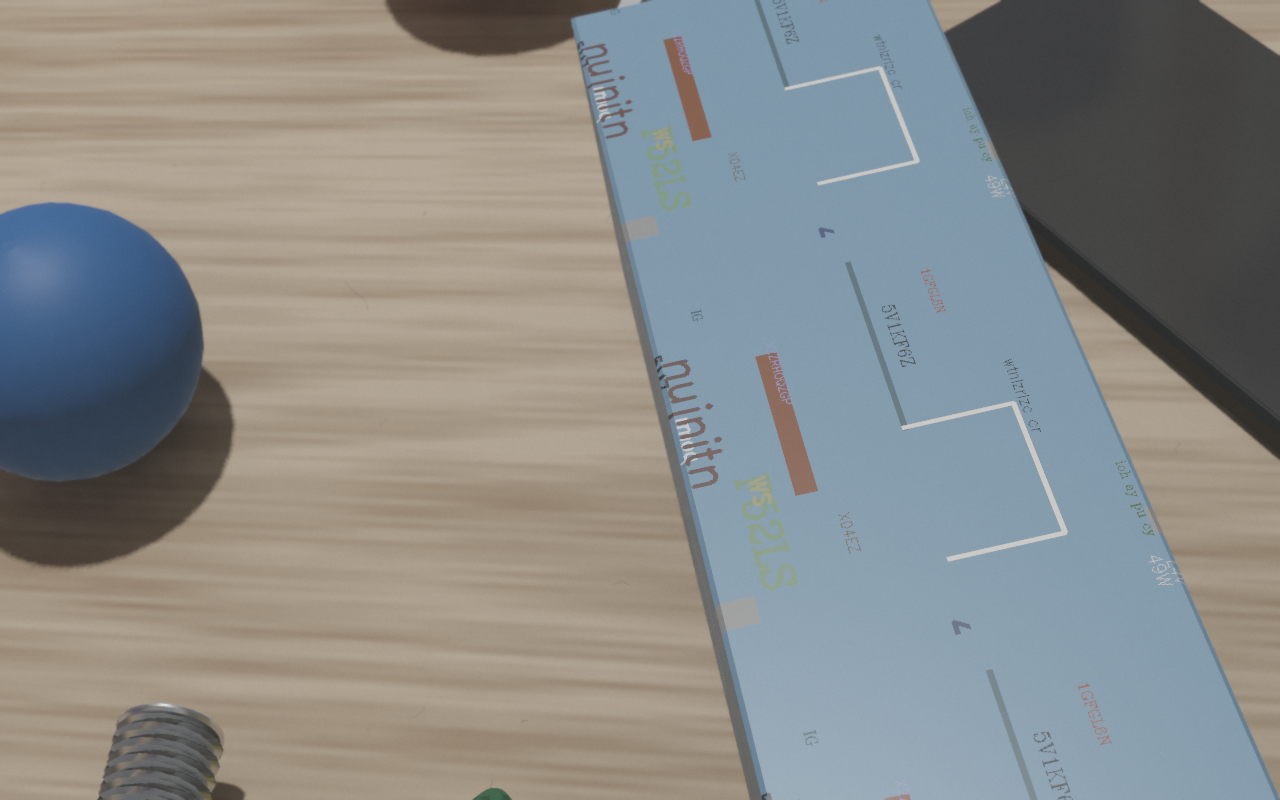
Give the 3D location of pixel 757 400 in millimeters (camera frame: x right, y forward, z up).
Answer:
(19, 316, 0)

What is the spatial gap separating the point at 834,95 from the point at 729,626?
4.47 inches

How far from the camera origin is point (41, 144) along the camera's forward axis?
1.625 ft

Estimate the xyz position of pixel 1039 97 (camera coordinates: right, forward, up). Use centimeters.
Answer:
(8.9, 44.6, 6.7)

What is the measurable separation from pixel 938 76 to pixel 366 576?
0.147 m

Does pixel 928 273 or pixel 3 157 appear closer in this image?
pixel 928 273

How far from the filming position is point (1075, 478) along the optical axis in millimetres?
298

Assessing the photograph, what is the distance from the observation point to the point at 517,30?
49.8 centimetres

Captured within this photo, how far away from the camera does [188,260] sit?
18.16 inches

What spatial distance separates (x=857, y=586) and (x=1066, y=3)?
221 mm

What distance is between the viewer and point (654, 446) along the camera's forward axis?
1.337 ft

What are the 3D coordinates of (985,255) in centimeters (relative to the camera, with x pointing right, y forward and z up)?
(5.7, 32.9, 2.4)

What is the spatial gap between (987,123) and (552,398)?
0.115m

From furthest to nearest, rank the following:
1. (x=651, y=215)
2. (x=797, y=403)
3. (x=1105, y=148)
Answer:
(x=1105, y=148)
(x=651, y=215)
(x=797, y=403)

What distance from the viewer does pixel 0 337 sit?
1.251 feet

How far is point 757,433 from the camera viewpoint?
0.312m

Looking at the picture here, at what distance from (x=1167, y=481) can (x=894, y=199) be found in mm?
88

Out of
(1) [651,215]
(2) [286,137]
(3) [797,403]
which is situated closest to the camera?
(3) [797,403]

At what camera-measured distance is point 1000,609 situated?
0.937ft

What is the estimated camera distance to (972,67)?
455mm

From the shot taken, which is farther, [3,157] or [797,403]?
[3,157]

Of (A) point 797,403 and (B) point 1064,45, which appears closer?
(A) point 797,403

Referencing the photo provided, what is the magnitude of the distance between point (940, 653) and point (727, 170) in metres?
0.106
